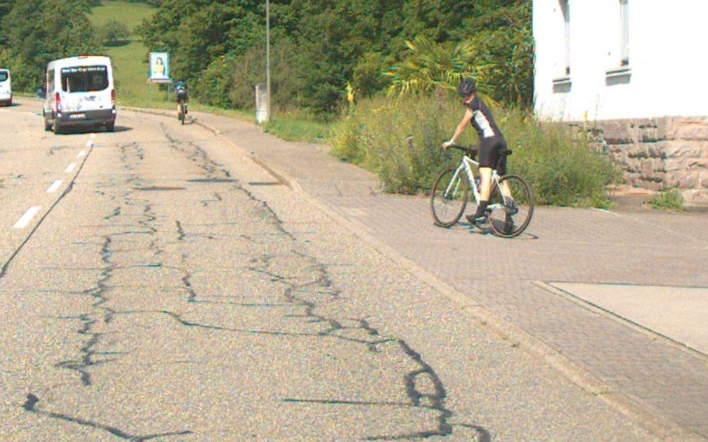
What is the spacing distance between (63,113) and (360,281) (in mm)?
36048

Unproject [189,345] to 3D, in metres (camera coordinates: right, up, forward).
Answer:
(-0.98, -0.71, 8.74)

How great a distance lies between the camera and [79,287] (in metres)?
11.1

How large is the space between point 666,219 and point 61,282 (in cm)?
968

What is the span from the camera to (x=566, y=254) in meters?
14.1

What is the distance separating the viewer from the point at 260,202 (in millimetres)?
19193

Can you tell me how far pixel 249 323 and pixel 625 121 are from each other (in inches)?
617

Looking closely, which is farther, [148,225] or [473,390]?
[148,225]

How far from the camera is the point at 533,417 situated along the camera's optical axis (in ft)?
23.4

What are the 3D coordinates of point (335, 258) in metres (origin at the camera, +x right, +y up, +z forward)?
(-0.17, -0.32, 13.26)

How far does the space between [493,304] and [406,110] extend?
13.7 metres

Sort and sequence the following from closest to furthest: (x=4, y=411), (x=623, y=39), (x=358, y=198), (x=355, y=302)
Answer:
(x=4, y=411) → (x=355, y=302) → (x=358, y=198) → (x=623, y=39)

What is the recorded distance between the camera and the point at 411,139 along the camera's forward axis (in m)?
21.7

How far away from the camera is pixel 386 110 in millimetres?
27374

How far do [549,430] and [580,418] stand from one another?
0.96 feet

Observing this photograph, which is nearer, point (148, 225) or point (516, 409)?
point (516, 409)

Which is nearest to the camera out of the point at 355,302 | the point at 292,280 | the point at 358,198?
the point at 355,302

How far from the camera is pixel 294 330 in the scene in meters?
9.49

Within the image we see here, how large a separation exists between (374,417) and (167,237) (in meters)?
7.93

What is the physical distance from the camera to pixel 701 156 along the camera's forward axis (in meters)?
21.5

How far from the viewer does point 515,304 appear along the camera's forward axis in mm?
10578

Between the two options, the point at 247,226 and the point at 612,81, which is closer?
the point at 247,226

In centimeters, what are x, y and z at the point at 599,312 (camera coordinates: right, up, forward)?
(168, -59, 1050)
